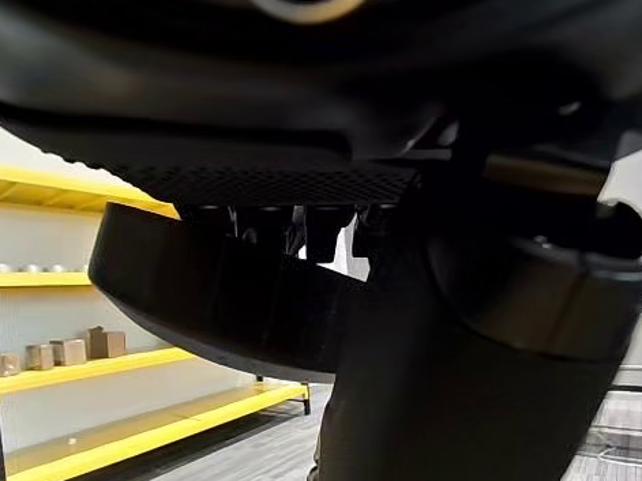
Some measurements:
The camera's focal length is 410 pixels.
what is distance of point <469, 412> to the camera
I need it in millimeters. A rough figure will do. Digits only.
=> 65
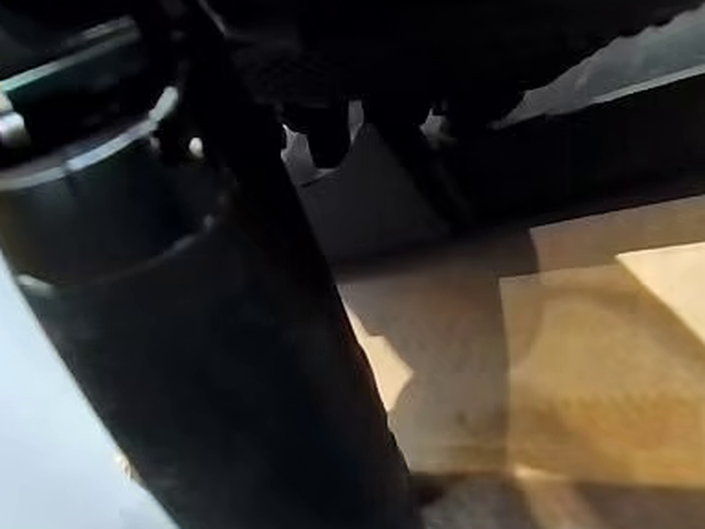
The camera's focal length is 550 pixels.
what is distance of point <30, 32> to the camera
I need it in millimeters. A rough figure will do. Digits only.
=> 54
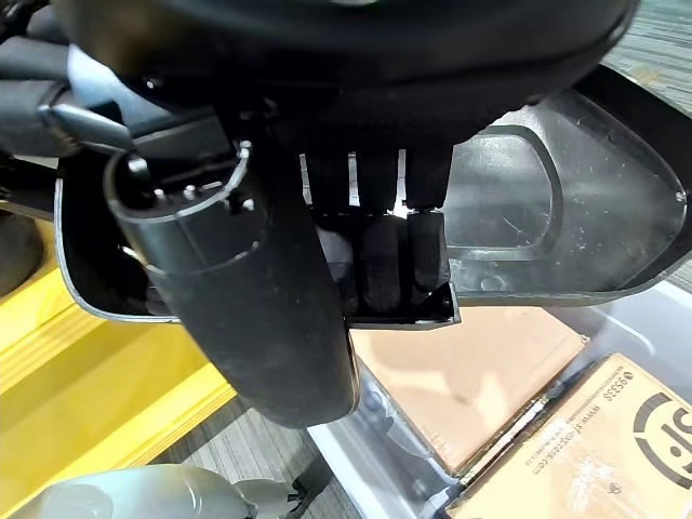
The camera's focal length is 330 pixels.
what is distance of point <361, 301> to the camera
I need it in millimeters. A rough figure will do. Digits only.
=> 97
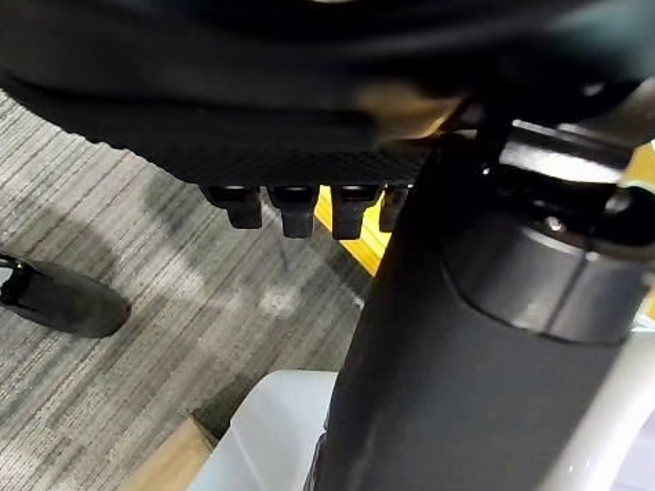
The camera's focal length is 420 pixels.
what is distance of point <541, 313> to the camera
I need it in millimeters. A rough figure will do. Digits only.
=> 62
